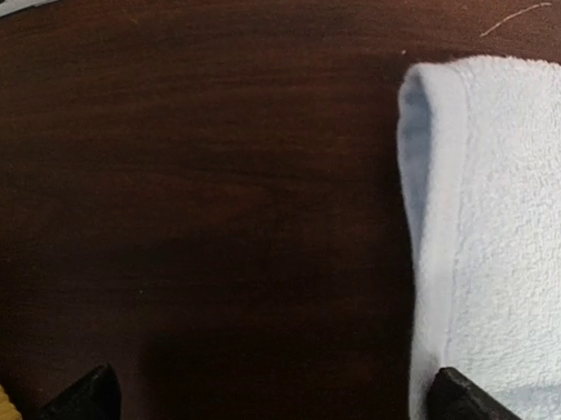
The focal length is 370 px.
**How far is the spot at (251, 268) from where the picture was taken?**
Approximately 11.2 centimetres

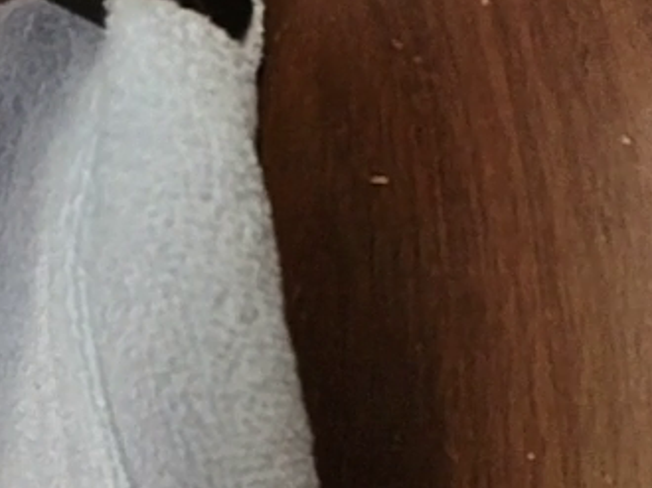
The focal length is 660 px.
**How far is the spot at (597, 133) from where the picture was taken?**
Approximately 10.6 centimetres

